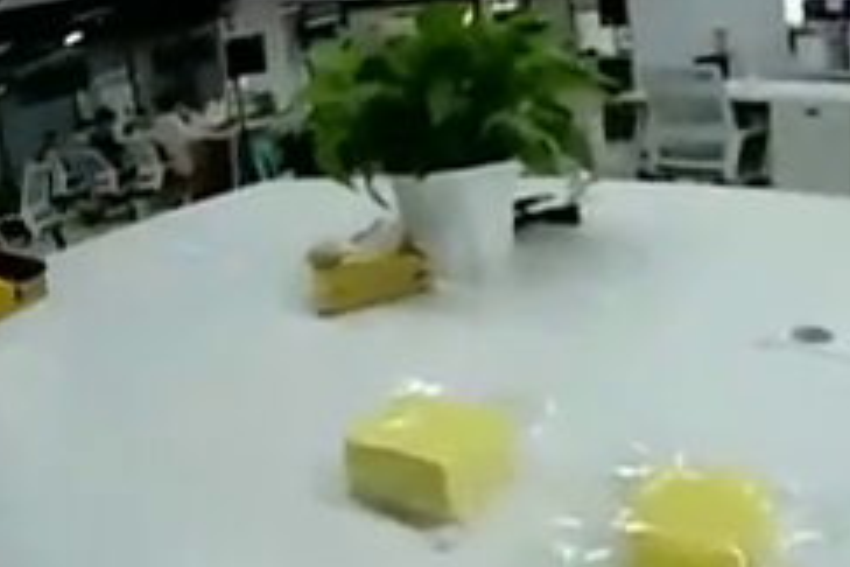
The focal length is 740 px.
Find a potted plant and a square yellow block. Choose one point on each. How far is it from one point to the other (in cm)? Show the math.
Potted plant: at (452, 103), depth ≈ 76.2 cm
Square yellow block: at (428, 460), depth ≈ 42.3 cm
Offset in the image plane ≈ 33.9 cm
Depth offset = 76.2 - 42.3 = 33.9 cm
Distance = √(offset in the image plane² + depth offset²) = √(33.9² + 33.9²) = 47.9 cm
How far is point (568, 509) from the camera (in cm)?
43.0
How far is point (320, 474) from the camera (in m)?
0.500
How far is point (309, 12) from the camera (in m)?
5.386
